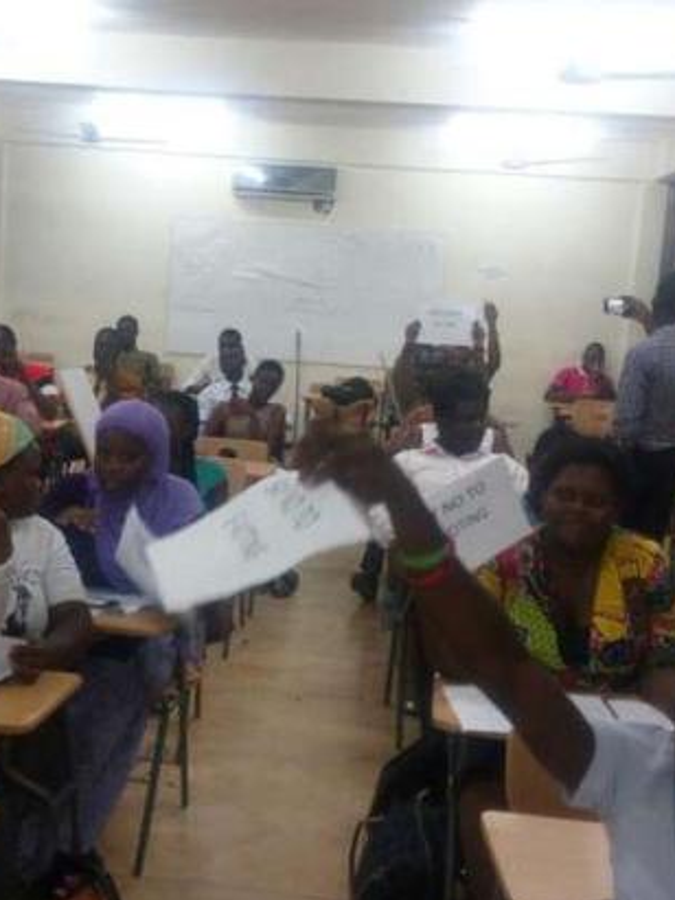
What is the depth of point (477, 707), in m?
2.713
